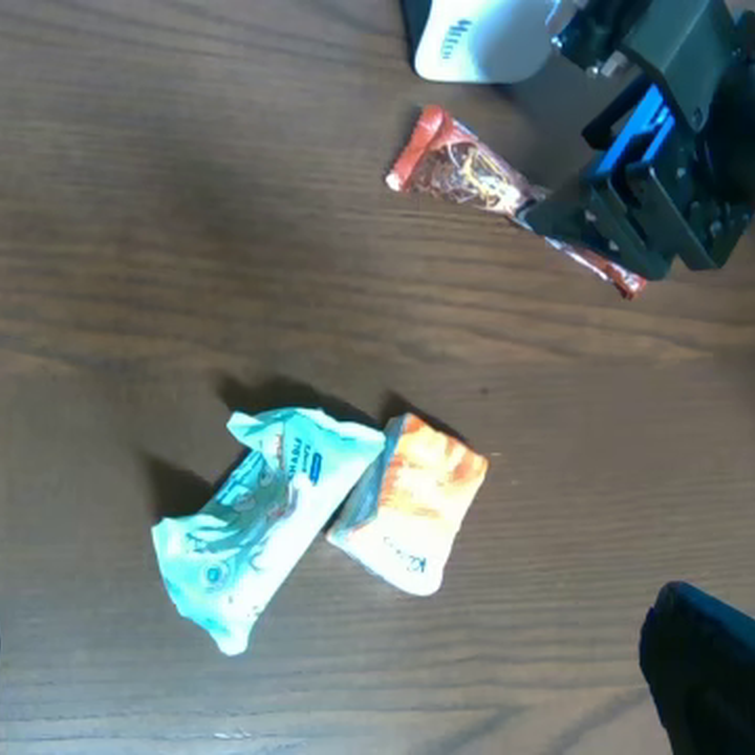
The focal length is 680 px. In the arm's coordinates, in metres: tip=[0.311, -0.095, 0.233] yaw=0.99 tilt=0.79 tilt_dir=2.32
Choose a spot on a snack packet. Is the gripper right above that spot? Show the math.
Snack packet: pixel (229, 548)
Going straight down, the gripper lands at: (199, 598)
Error right in the picture: about 0.012 m
Error up in the picture: about 0.021 m
Picture right, in the arm's axes = (cos(yaw), sin(yaw)) = (cos(0.99), sin(0.99)) = (0.549, 0.836)
Picture up, in the arm's axes = (-sin(yaw), cos(yaw)) = (-0.836, 0.549)
Move = error right * picture right + error up * picture up = 0.012 * (0.549, 0.836) + 0.021 * (-0.836, 0.549) = (-0.011, 0.022) m
New position = tip + move = (0.311, -0.095) + (-0.011, 0.022) = (0.300, -0.073) m
Length of the move = sqrt((-0.011)^2 + 0.022^2) = 0.025 m
Lined up (within 0.02 m)? 0.025 >= 0.02, so no
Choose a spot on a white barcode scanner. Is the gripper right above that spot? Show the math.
White barcode scanner: pixel (481, 40)
Going straight down, the gripper lands at: (199, 598)
Error right in the picture: about 0.145 m
Error up in the picture: about 0.318 m
Picture right, in the arm's axes = (cos(yaw), sin(yaw)) = (cos(0.99), sin(0.99)) = (0.549, 0.836)
Picture up, in the arm's axes = (-sin(yaw), cos(yaw)) = (-0.836, 0.549)
Move = error right * picture right + error up * picture up = 0.145 * (0.549, 0.836) + 0.318 * (-0.836, 0.549) = (-0.186, 0.296) m
New position = tip + move = (0.311, -0.095) + (-0.186, 0.296) = (0.125, 0.201) m
Length of the move = sqrt((-0.186)^2 + 0.296^2) = 0.350 m
Lined up (within 0.02 m)? 0.350 >= 0.02, so no
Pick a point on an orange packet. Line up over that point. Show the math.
Orange packet: pixel (447, 166)
Going straight down, the gripper lands at: (199, 598)
Error right in the picture: about 0.134 m
Error up in the picture: about 0.248 m
Picture right, in the arm's axes = (cos(yaw), sin(yaw)) = (cos(0.99), sin(0.99)) = (0.549, 0.836)
Picture up, in the arm's axes = (-sin(yaw), cos(yaw)) = (-0.836, 0.549)
Move = error right * picture right + error up * picture up = 0.134 * (0.549, 0.836) + 0.248 * (-0.836, 0.549) = (-0.134, 0.248) m
New position = tip + move = (0.311, -0.095) + (-0.134, 0.248) = (0.177, 0.153) m
Length of the move = sqrt((-0.134)^2 + 0.248^2) = 0.282 m
Lined up to begin with (within 0.02 m)? 0.282 >= 0.02, so no
